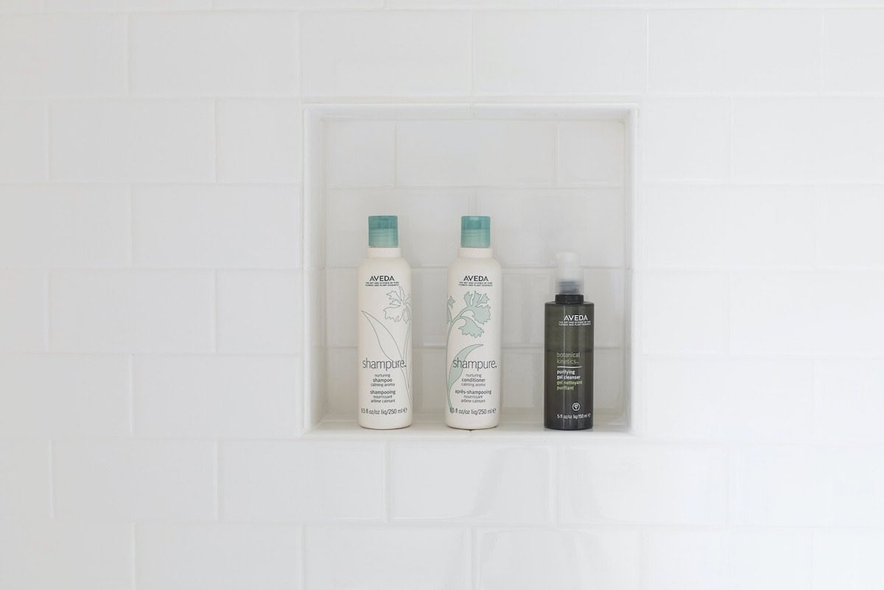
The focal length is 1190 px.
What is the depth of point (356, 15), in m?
1.122
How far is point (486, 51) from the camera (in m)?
1.121
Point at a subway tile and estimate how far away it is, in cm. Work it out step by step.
Position in the image: (560, 53)
Endpoints: (474, 53), (646, 49)
Span in pixels = √((646 − 474)² + (53 − 49)²) = 172 px
Real span ≈ 16.2 cm
Distance from the camera = focal length × real span ÷ span in pixels = 1190 × 16.2 ÷ 172 = 112.1 cm
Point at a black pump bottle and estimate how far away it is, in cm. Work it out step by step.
Position in the image: (569, 351)
Endpoints: (566, 429), (569, 252)
Span in pixels = √((569 − 566)² + (429 − 252)²) = 177 px
Real span ≈ 16.8 cm
Distance from the camera = focal length × real span ÷ span in pixels = 1190 × 16.8 ÷ 177 = 112.9 cm
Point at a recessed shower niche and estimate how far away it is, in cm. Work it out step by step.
Position in the image: (429, 200)
Endpoints: (304, 258), (633, 218)
Span in pixels = √((633 − 304)² + (258 − 218)²) = 331 px
Real span ≈ 33.2 cm
Distance from the camera = focal length × real span ÷ span in pixels = 1190 × 33.2 ÷ 331 = 119.4 cm
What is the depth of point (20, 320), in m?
1.144
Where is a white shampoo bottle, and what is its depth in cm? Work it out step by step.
Position in the image: (384, 330)
Endpoints: (384, 215), (385, 427)
Span in pixels = √((385 − 384)² + (427 − 215)²) = 212 px
Real span ≈ 20.4 cm
Distance from the camera = focal length × real span ÷ span in pixels = 1190 × 20.4 ÷ 212 = 114.5 cm
